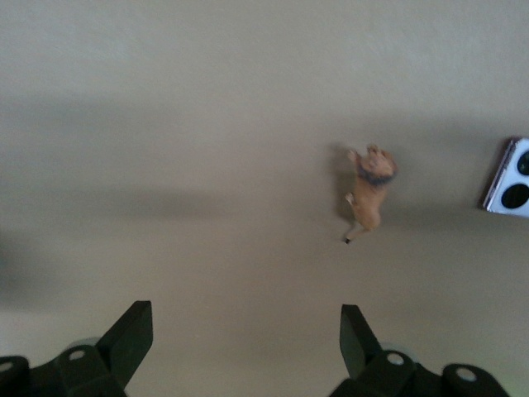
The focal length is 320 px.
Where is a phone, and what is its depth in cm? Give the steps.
Location: (507, 194)
Opposite edges: (505, 147), (505, 213)
Span in pixels = 213 - 147 = 66 px
Actual span ≈ 7.6 cm
Distance from the camera = focal length * actual span / span in pixels = 320 * 7.6 / 66 = 36.8 cm
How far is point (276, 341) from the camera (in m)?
0.45
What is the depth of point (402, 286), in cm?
41.8
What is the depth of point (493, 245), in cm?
39.7
